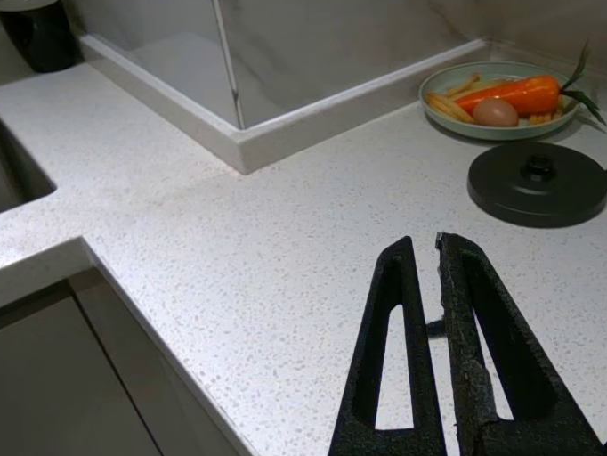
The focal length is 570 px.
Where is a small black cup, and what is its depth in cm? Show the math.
Position in the image: (33, 16)
Endpoints: (12, 42), (68, 21)
Span in pixels = sqrt((68 - 12)**2 + (42 - 21)**2) = 60 px
Real span ~ 8.4 cm
Distance = focal length * real span / span in pixels = 570 * 8.4 / 60 = 79.8 cm
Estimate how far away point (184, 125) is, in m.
0.672
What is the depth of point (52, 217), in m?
0.564
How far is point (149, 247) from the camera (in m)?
0.524
